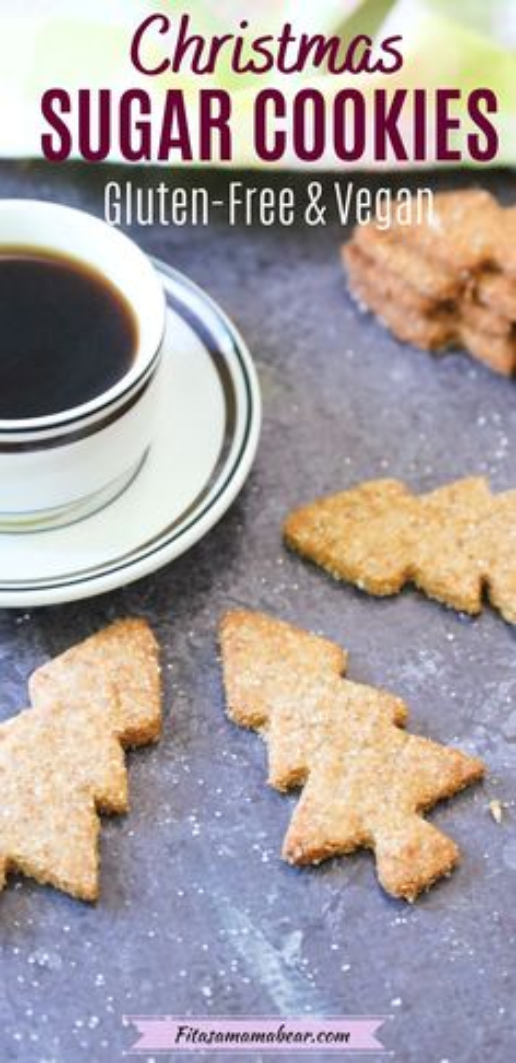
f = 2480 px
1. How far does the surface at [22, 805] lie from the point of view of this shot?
Maybe 20.6 in.
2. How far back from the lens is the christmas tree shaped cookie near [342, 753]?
It's 21.1 in away.
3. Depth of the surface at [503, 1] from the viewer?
About 25.1 in from the camera.
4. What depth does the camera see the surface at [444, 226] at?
The camera is 24.1 in from the surface at [444, 226].
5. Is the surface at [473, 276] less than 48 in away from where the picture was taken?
Yes.
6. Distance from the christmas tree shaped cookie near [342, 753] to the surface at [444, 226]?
Estimated: 5.8 in.
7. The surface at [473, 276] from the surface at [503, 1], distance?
My estimate is 3.1 in.
